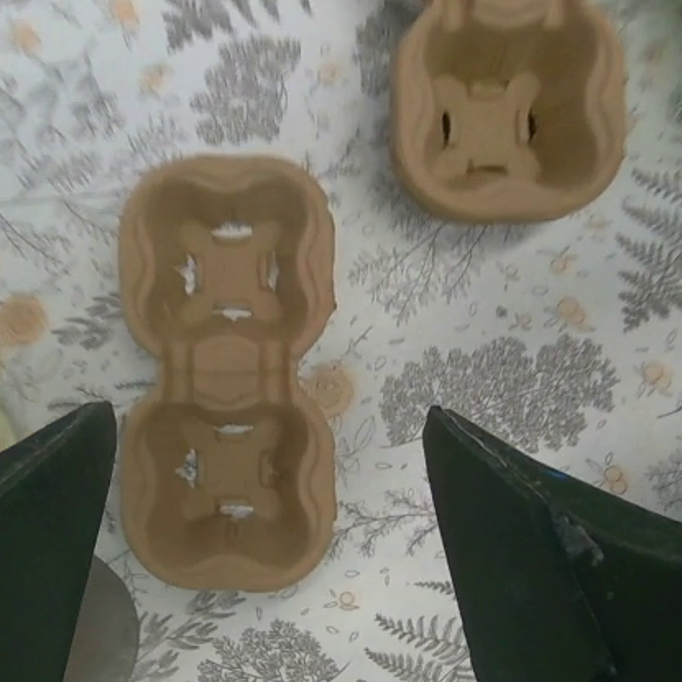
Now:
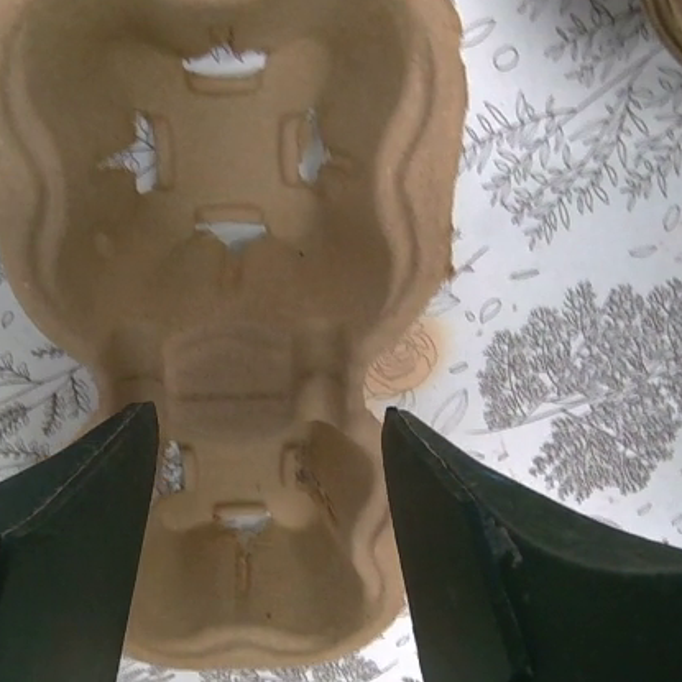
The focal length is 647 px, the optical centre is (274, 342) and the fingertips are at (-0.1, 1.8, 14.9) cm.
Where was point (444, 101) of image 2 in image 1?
[323, 228]
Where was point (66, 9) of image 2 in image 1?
[165, 194]
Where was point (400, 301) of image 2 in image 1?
[311, 321]
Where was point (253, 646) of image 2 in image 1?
[234, 568]
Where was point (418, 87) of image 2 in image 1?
[312, 223]
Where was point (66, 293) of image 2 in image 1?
[148, 318]
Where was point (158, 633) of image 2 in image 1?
[173, 564]
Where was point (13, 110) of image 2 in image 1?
[137, 231]
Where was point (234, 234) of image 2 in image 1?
[234, 315]
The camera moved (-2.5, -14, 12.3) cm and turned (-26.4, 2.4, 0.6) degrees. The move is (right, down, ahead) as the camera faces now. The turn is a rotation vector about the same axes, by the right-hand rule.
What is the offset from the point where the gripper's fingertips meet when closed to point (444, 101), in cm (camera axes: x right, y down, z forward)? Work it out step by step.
Same point in image 1: (323, 228)
Lens distortion: small
With the camera's turn undone = (323, 228) rotated by (26.4, -2.4, -0.6) degrees = (300, -135)
Shift in y = -135 - 101 = -236 px
Pixels from centre = -135 - 342 = -477 px
Depth = (focal length · move down - pixels from centre · move ahead) / shift = (647 · (-14) - (-477) · 12.3) / (-236) = (-9058 - (-5867.1)) / (-236) = -3190.9 / (-236) = 13.5 cm
Right of the camera = (x - centre x) · depth / focal length = (444 - 274) · 13.5 / 647 = 3.5 cm
Down from the camera = (y - centre y) · depth / focal length = (101 - 342) · 13.5 / 647 = -5.0 cm
From the fingertips = (right, down, depth) - fingertips = (3.5, -5.0, 13.5) - (-0.1, 1.8, 14.9) = (3.6, -6.8, -1.4) cm
Is that point where the fingertips would close? no
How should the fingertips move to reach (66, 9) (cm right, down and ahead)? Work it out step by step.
Same point in image 1: (165, 194)
Lens distortion: small
With the camera's turn undone = (165, 194) rotated by (26.4, -2.4, -0.6) degrees = (100, -189)
Shift in y = -189 - 9 = -198 px
Pixels from centre = -189 - 342 = -531 px
Depth = (focal length · move down - pixels from centre · move ahead) / shift = (647 · (-14) - (-531) · 12.3) / (-198) = (-9058 - (-6531.3)) / (-198) = -2526.7 / (-198) = 12.8 cm
Right of the camera = (x - centre x) · depth / focal length = (66 - 274) · 12.8 / 647 = -4.1 cm
Down from the camera = (y - centre y) · depth / focal length = (9 - 342) · 12.8 / 647 = -6.6 cm
From the fingertips = (right, down, depth) - fingertips = (-4.1, -6.6, 12.8) - (-0.1, 1.8, 14.9) = (-4.0, -8.4, -2.1) cm
Is that point where the fingertips would close? no
